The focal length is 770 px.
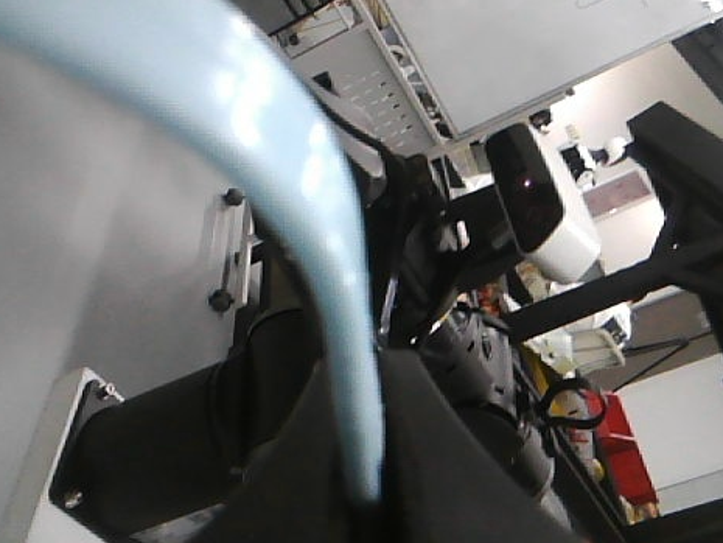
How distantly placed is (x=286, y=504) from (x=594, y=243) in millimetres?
217

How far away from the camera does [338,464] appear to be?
86 millimetres

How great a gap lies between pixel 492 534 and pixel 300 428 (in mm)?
29

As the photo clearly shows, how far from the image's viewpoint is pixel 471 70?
81.11 inches

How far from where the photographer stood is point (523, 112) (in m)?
2.127

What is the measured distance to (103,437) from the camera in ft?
1.396

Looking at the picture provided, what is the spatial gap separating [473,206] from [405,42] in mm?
1779

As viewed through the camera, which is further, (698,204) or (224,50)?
(698,204)

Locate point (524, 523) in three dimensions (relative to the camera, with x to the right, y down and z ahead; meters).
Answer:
(0.015, 0.024, 0.074)

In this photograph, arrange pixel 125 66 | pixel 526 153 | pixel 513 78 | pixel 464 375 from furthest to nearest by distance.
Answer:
pixel 513 78, pixel 464 375, pixel 526 153, pixel 125 66

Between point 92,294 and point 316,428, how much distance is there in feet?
5.633

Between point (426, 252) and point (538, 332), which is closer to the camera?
point (426, 252)

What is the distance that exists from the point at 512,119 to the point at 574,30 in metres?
0.284

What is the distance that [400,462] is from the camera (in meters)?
0.087

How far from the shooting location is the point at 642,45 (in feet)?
6.613

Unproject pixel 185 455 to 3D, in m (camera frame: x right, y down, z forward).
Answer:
(-0.091, 0.094, 0.405)

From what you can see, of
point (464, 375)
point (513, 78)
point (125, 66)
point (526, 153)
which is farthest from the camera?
point (513, 78)

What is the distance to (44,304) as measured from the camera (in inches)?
61.74

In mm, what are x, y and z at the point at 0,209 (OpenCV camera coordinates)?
(-730, -126, 1550)

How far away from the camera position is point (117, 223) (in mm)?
1876

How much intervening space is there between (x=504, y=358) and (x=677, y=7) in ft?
6.131

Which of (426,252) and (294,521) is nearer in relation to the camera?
(294,521)

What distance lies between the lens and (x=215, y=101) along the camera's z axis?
0.212 ft
